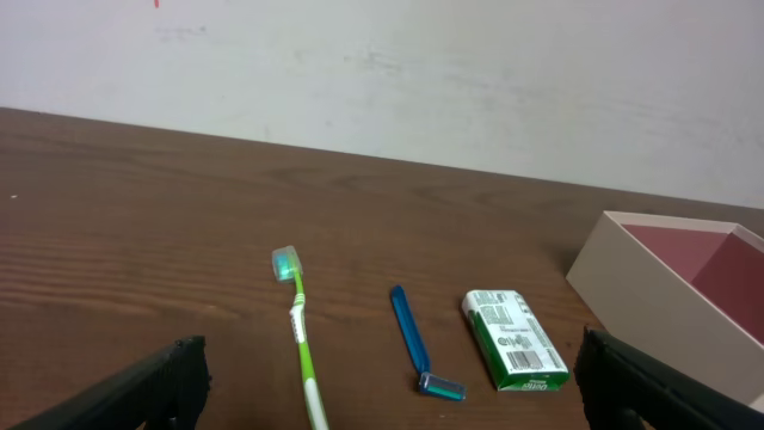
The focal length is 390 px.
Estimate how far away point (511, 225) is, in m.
0.52
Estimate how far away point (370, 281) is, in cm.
37.1
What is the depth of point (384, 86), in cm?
56.1
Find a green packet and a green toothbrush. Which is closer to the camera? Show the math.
Green packet: at (523, 360), depth ≈ 28.9 cm
Green toothbrush: at (288, 268), depth ≈ 34.5 cm
Depths: 28.9 < 34.5
Answer: green packet
